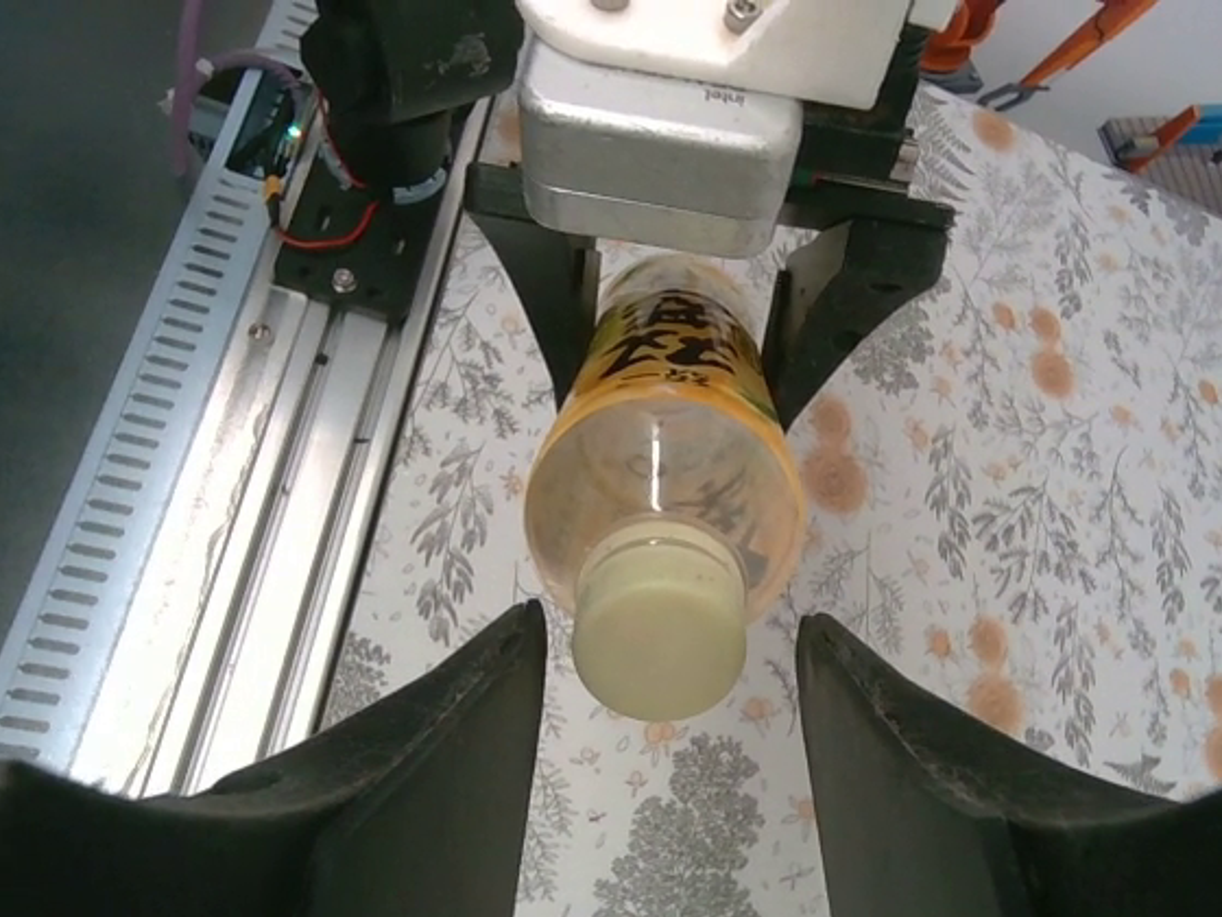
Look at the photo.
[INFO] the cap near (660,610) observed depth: 14 centimeters
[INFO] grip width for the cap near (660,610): 3 centimeters
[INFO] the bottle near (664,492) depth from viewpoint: 17 centimeters
